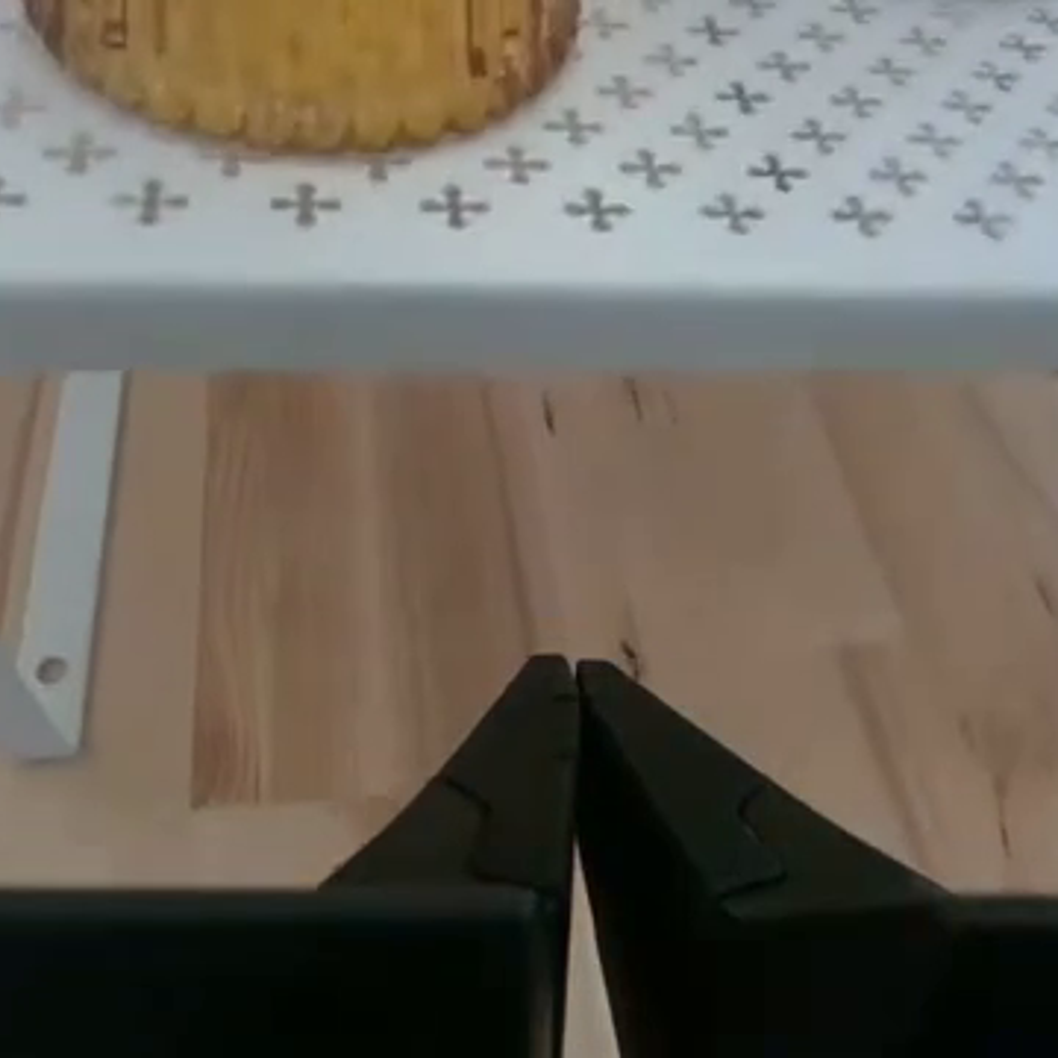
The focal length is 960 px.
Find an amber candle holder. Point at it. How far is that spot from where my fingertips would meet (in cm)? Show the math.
Where the fingertips would meet: at (575, 699), depth ≈ 10.9 cm
Amber candle holder: at (289, 74), depth ≈ 10.1 cm
Forward = object depth - fingertip depth = 10.1 - 10.9 = -0.8 cm
Right of the fingertips ≈ -3.1 cm
Down from the fingertips ≈ -6.7 cm
Straight-line distance = √(forward² + right² + down²) = √((-0.8)² + (-3.1)² + (-6.7)²) = 7.4 cm
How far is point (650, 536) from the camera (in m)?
0.246
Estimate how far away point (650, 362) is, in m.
0.107
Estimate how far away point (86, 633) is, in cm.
21.4
